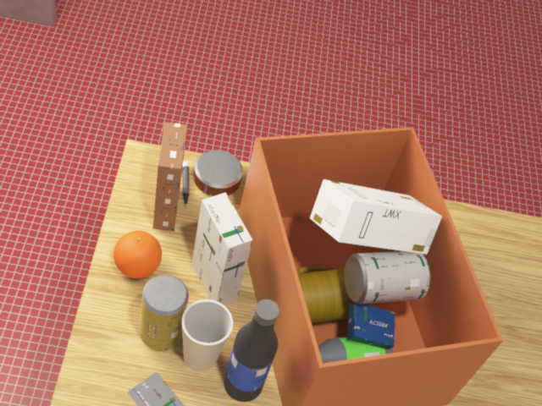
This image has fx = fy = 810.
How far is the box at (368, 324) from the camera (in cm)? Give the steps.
Real size ≈ 7.2 cm
Edge pixels: (349, 320), (394, 331)
Size in pixels = √((394 - 349)² + (331 - 320)²) = 46 px
Distance = focal length × real size / size in pixels = 810 × 7.2 / 46 = 126.8 cm
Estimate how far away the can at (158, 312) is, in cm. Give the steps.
Real size ≈ 5.8 cm
Edge pixels: (141, 311), (182, 314)
Size in pixels = √((182 - 141)² + (314 - 311)²) = 41 px
Distance = focal length × real size / size in pixels = 810 × 5.8 / 41 = 114.6 cm
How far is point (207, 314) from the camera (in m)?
1.199
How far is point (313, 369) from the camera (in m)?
1.045
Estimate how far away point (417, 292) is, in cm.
119.6
